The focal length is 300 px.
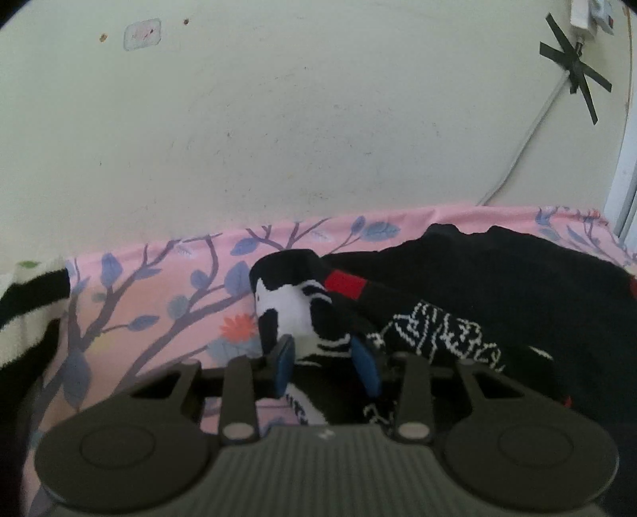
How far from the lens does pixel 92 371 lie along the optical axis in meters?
0.15

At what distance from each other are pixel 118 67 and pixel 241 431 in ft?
0.94

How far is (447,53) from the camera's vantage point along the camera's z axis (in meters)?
0.21

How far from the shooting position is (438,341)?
0.14 meters

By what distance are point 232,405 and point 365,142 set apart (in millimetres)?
254

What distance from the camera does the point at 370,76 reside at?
0.22 metres

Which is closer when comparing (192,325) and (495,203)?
(192,325)

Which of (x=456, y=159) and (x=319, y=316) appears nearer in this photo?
(x=319, y=316)

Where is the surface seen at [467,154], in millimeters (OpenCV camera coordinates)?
(158, -130, 284)

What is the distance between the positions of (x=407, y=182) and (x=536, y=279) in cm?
16.2

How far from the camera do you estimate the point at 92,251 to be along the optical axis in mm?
254

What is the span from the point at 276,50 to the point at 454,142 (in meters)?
0.20

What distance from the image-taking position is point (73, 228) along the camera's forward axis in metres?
0.23

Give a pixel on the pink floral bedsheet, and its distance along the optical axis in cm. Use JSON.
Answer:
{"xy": [159, 286], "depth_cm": 23.0}

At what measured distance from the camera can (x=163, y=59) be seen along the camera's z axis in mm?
174

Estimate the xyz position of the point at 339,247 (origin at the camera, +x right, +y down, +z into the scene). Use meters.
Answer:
(0.014, -0.024, 0.284)

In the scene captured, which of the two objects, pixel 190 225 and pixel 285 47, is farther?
pixel 190 225

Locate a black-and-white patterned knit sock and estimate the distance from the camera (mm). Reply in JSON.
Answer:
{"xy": [291, 306], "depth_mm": 170}

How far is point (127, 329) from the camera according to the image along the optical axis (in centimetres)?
18.7
